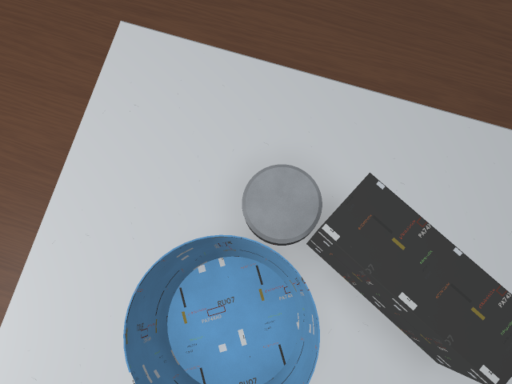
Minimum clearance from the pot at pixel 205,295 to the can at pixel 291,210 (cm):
1.7 cm
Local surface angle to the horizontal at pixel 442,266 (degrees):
0 degrees
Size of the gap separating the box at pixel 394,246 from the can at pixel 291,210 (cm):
0.5 cm
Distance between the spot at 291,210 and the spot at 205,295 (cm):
13.2 cm
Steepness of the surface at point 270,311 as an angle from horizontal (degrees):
0 degrees
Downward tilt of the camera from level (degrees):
79 degrees
